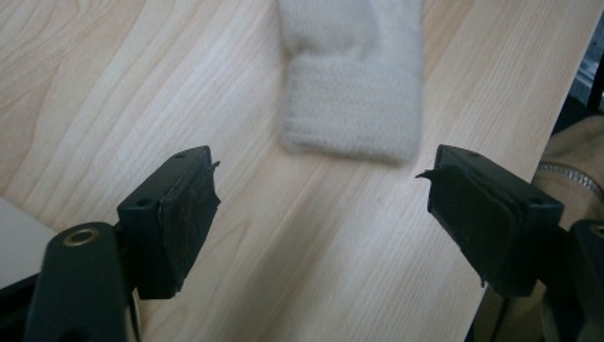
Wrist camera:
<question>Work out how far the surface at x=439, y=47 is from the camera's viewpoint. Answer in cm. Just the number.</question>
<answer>19.5</answer>
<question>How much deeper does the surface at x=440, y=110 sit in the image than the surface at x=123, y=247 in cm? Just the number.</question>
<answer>11.5</answer>
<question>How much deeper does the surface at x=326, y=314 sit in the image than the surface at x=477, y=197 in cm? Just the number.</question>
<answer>6.9</answer>
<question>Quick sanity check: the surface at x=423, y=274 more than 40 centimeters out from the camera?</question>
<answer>No.</answer>
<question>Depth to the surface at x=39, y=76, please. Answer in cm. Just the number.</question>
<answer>16.3</answer>
